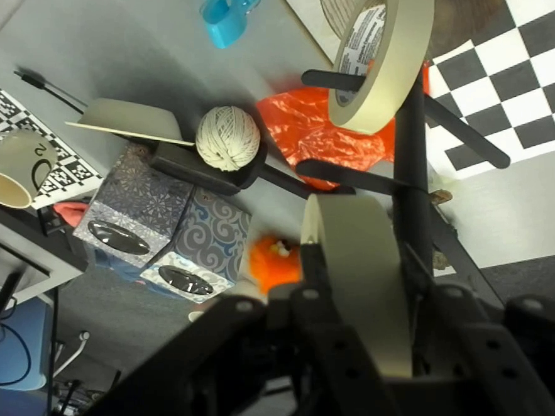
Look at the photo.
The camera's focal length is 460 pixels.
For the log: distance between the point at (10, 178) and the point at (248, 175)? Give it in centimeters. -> 36.1 cm
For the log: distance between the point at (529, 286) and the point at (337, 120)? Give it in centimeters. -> 200.7 cm
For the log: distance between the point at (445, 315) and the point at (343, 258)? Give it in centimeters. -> 4.5 cm
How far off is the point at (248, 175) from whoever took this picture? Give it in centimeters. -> 60.3 cm
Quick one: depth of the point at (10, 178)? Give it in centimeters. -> 67.1 cm
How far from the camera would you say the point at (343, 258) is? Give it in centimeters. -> 15.8 cm
